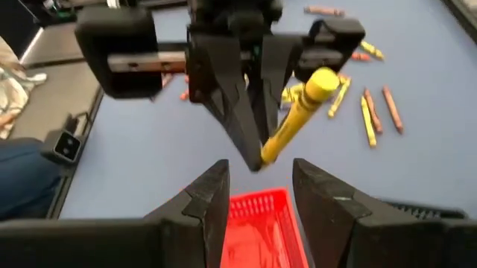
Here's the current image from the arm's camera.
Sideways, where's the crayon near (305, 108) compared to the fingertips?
Laterally, the crayon near (305, 108) lies away from the gripper tips by 0.013 m right.
